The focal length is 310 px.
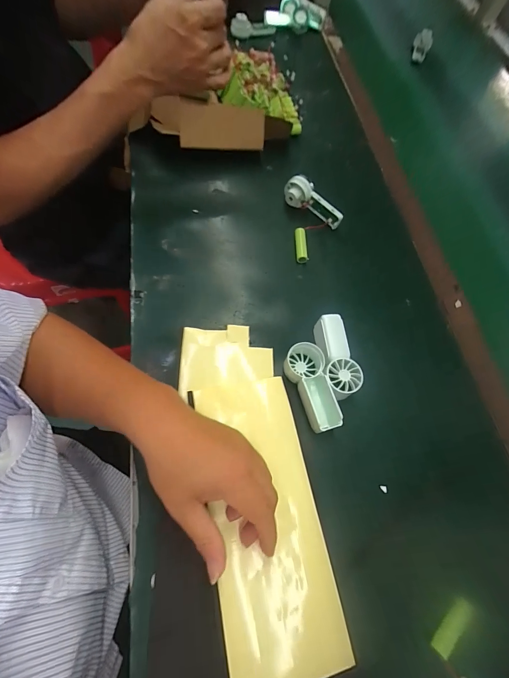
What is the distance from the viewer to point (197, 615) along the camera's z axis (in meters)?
0.293

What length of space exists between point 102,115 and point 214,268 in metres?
0.227

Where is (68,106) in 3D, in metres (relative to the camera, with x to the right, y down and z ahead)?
(-0.225, -0.281, 0.378)

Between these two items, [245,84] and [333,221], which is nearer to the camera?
[333,221]

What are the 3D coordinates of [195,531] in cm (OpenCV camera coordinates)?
(-4.6, 15.0, 24.4)

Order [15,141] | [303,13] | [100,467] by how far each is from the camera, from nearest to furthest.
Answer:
[15,141] → [100,467] → [303,13]

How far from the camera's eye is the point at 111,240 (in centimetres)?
49.7

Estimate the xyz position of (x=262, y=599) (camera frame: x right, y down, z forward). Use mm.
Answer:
(7, 225, 270)

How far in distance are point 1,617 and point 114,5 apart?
2.473ft

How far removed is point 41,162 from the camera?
35.5cm

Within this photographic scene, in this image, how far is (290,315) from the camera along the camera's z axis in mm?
397

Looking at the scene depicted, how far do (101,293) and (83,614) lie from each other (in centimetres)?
60.9

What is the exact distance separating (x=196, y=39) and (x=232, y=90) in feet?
0.478

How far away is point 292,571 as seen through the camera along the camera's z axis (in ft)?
0.908

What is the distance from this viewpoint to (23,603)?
0.220m

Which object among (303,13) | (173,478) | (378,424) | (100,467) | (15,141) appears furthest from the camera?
(303,13)

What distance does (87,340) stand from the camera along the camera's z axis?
326mm

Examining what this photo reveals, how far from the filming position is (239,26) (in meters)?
0.643

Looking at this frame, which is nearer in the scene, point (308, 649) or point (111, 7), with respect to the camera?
point (308, 649)

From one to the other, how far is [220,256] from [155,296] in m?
0.101

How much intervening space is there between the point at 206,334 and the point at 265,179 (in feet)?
0.925

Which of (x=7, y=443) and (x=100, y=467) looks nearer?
(x=7, y=443)

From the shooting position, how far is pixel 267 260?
41.8cm
